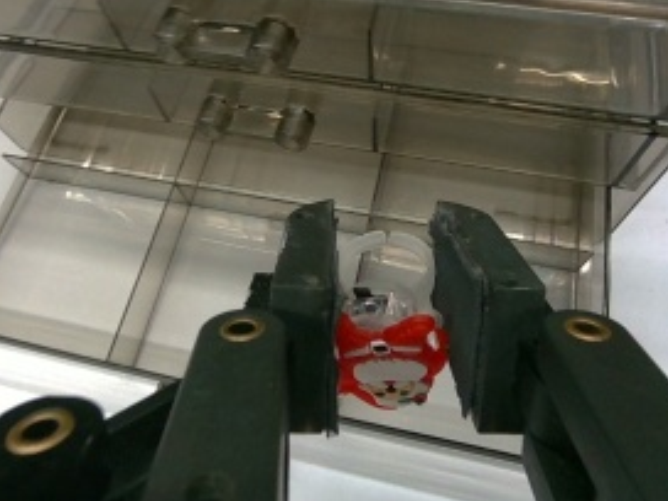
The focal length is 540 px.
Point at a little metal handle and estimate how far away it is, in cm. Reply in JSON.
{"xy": [241, 47], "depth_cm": 13.1}
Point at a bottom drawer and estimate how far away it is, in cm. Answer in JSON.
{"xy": [104, 236], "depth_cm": 20.6}
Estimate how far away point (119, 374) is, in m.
0.182
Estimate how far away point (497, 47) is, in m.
0.121
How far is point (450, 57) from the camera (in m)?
0.127
